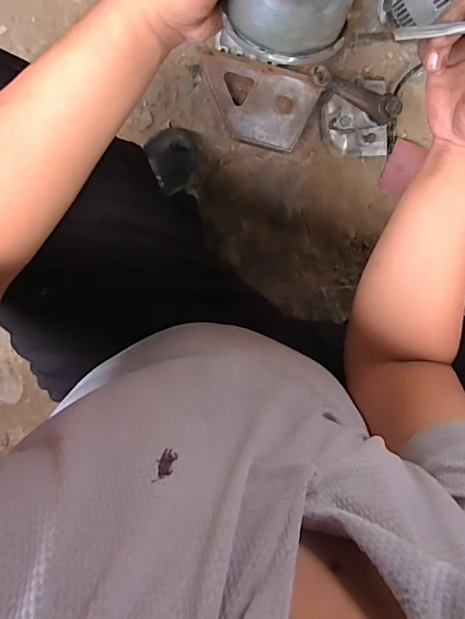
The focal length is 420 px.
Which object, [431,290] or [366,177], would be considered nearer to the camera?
[431,290]

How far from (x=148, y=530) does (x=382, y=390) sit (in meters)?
0.280

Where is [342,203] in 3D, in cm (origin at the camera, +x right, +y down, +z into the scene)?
(21.8, -21.8, 79.5)

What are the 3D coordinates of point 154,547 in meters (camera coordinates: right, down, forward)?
(-0.034, 0.099, 0.216)

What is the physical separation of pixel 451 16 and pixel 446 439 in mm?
318

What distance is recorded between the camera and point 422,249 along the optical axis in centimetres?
39.5

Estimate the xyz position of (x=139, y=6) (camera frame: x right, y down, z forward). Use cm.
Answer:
(-6.1, -20.0, 24.1)

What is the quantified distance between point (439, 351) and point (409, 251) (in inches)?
4.07

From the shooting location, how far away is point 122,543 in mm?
209

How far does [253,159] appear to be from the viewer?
77.1 centimetres

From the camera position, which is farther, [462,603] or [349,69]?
[349,69]

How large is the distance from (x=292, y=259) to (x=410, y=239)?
416 mm

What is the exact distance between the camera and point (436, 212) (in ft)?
1.242

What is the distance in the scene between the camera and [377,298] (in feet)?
1.424

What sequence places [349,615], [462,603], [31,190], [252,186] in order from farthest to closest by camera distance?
1. [252,186]
2. [31,190]
3. [349,615]
4. [462,603]

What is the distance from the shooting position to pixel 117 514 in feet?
0.716

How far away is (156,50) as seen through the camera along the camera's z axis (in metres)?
0.273

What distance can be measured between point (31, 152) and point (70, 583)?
239 millimetres

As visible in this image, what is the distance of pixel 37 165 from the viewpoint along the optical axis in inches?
11.08

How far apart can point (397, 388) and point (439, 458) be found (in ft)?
0.272

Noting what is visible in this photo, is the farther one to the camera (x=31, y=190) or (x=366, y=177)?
(x=366, y=177)

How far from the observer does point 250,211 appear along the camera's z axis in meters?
0.795

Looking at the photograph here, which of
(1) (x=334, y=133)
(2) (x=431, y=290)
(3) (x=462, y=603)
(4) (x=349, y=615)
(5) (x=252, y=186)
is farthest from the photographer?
(5) (x=252, y=186)
